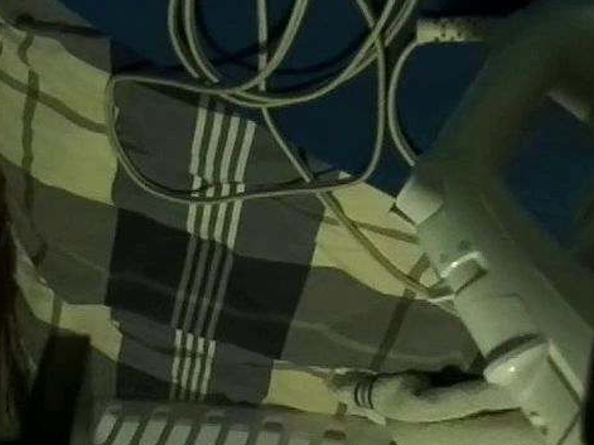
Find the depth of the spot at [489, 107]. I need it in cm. 39.4
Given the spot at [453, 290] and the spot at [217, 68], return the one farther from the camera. spot at [217, 68]
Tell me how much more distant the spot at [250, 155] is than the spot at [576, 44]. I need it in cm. 16.5
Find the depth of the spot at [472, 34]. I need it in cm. 46.7
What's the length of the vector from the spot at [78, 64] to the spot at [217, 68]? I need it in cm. 11.2
